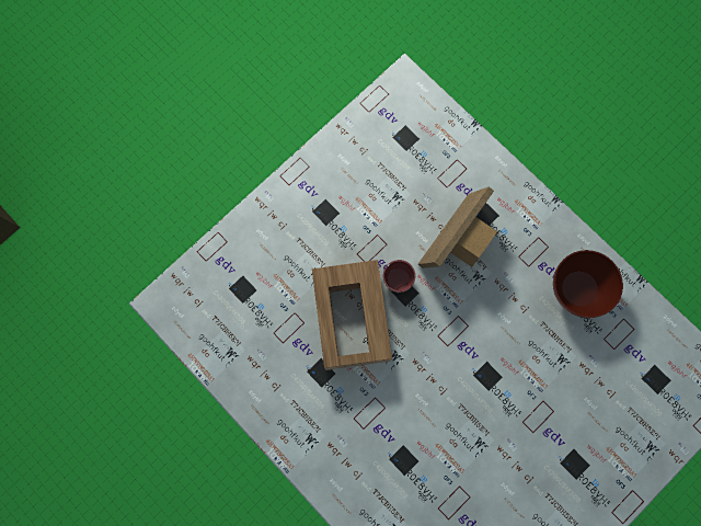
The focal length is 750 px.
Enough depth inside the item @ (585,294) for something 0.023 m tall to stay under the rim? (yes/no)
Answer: yes
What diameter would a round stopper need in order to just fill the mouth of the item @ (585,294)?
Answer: 0.094 m
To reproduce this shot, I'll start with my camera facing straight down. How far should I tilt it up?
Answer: 12 deg
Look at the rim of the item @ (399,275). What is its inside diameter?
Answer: 0.044 m
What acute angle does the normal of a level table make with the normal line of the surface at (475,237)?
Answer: 0 deg
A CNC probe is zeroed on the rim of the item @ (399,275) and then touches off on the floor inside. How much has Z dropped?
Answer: 0.030 m
